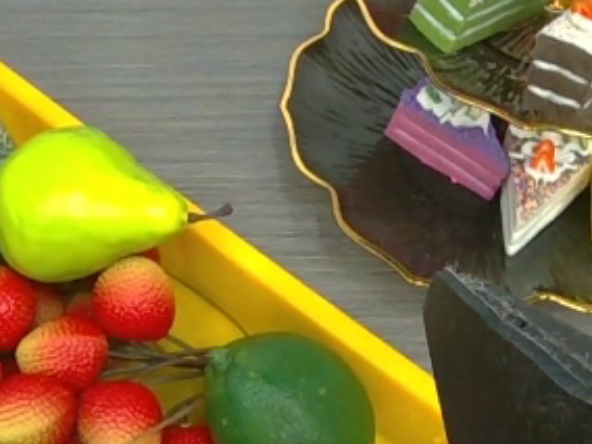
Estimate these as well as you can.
What's the distance to the spot at <551, 392> from the camera position? I need it in centimeters. Number only.
10.2
how far away is the spot at <182, 5> from the camera in this shot
I need it in centimeters. Number only.
55.0
Quick sanity check: the spot at <384, 188> more than 20 centimeters out from the camera?
yep
Where along the depth axis is the spot at <92, 11>, counting from the camera? I need it in centimeters. Number only.
54.5
Which of the two, the spot at <390, 155> or the spot at <251, 324>, is further from the camera?
spot at <390, 155>
I'd like to know the distance between the spot at <390, 155> and the spot at <180, 59>. I need it in centimeters. Number only.
15.2
the depth at the spot at <180, 59>? I need it in centimeters. Number only.
52.3
